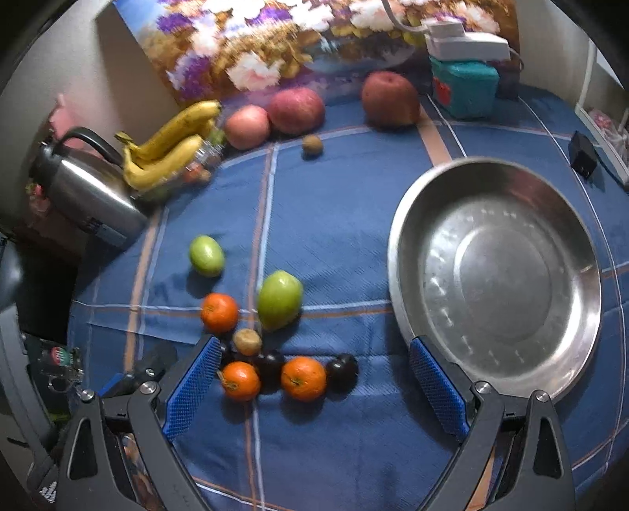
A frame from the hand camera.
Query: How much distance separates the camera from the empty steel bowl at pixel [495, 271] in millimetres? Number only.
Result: 170
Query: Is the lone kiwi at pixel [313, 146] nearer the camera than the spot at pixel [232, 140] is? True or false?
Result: true
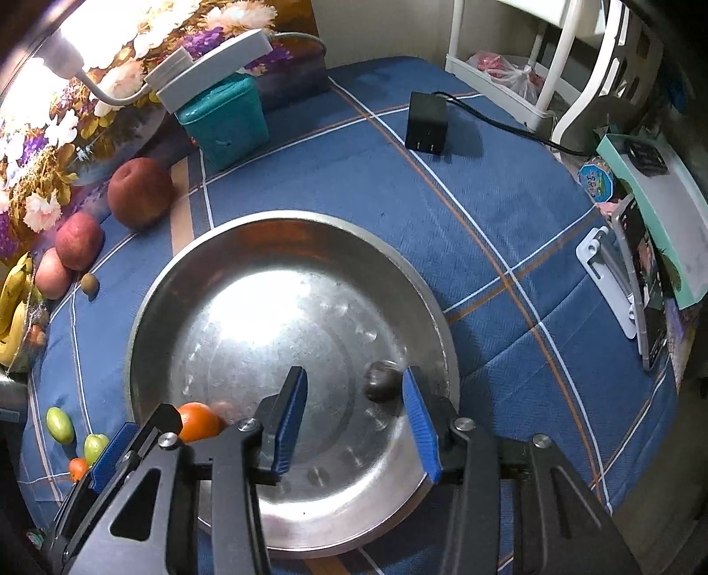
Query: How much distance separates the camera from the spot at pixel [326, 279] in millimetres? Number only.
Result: 190
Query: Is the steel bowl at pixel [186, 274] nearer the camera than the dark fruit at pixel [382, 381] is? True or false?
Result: false
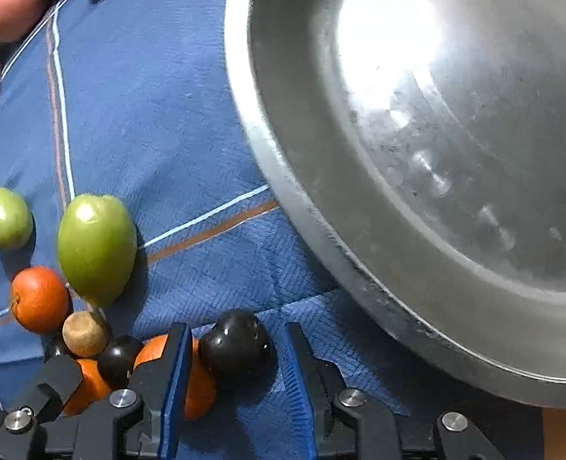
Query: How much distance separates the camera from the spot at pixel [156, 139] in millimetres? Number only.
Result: 152
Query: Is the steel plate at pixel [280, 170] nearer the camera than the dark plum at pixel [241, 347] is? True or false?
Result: true
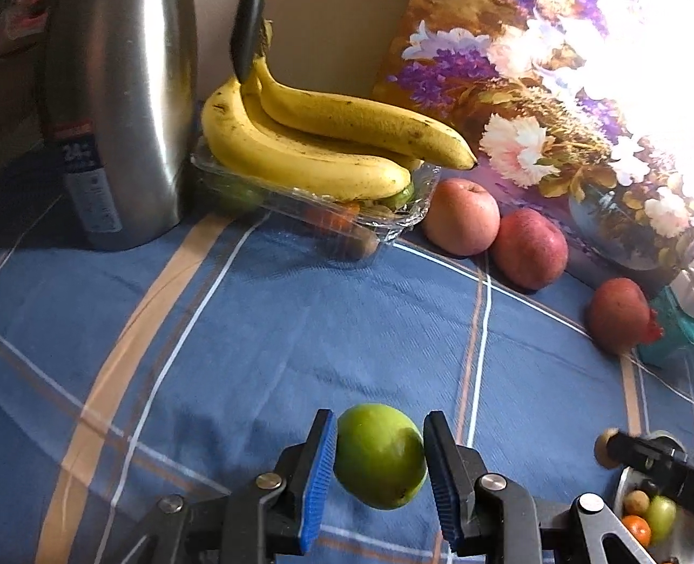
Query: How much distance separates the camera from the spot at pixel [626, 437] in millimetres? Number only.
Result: 124
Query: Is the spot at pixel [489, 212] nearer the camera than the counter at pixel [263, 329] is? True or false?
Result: false
